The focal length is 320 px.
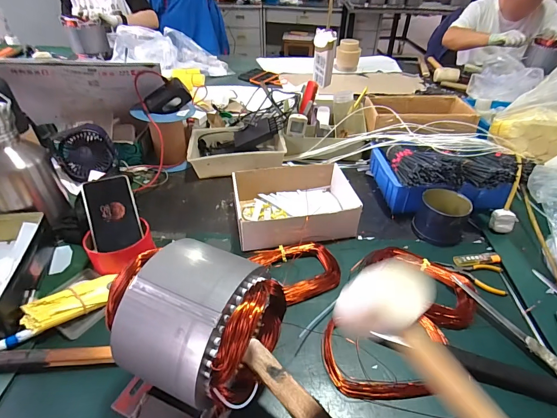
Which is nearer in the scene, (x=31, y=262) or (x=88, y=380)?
(x=88, y=380)

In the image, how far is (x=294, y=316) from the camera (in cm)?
51.2

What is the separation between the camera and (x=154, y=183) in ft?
2.625

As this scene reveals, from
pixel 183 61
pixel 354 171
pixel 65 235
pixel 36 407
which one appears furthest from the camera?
pixel 183 61

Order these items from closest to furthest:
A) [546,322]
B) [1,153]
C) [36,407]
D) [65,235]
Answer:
1. [36,407]
2. [546,322]
3. [1,153]
4. [65,235]

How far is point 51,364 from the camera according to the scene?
45.2 cm

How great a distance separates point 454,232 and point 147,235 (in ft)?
1.937

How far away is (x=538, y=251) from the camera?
634mm

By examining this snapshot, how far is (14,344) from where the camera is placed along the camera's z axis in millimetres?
473

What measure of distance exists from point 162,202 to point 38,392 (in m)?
0.410

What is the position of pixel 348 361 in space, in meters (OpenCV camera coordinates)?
(0.104, 0.223, 0.470)

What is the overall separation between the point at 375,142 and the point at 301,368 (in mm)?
567

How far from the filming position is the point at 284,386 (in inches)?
14.00

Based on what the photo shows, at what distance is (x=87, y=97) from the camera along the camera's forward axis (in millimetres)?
817

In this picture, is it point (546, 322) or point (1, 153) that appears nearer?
point (546, 322)

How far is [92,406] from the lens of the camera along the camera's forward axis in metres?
0.421

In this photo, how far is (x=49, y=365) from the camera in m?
0.451

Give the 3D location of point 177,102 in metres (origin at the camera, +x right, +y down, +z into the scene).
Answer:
(-0.251, -0.265, 0.819)

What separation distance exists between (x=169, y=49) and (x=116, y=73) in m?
0.754

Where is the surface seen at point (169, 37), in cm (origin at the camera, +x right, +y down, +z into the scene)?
(-47.3, -74.7, 142.7)

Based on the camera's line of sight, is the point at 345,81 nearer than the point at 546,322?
No

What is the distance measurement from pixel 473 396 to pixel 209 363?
21.9 cm

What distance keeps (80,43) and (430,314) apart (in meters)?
1.821
